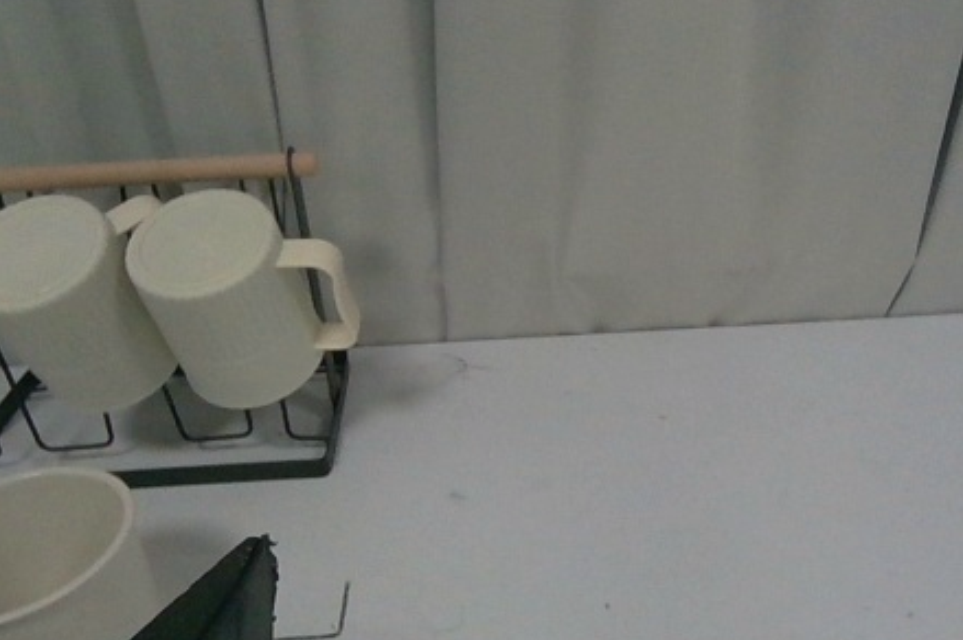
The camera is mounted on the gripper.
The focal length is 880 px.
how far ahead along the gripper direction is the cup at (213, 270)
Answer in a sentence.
It's 30.6 cm.
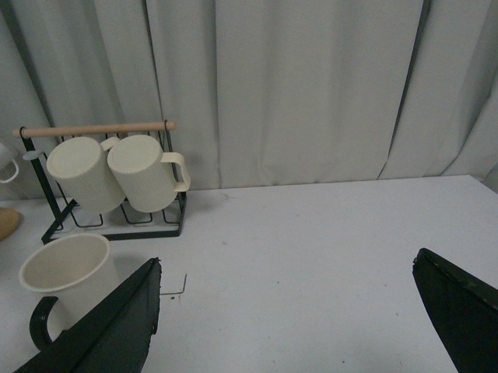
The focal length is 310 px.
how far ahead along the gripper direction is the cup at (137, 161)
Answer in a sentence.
It's 31.0 cm.
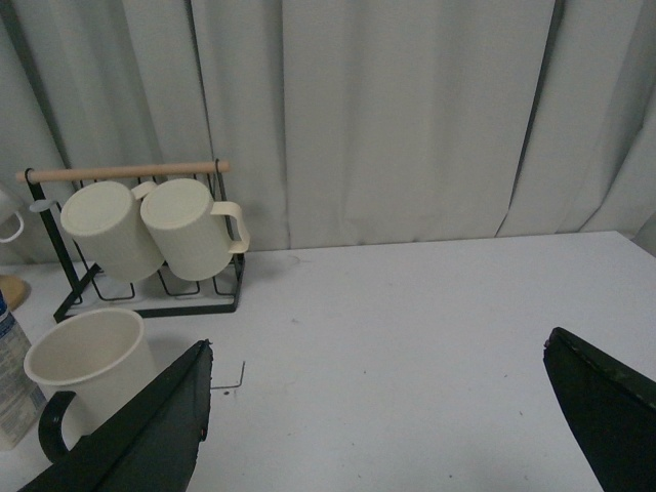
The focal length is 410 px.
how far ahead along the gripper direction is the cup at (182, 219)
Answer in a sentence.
It's 30.5 cm.
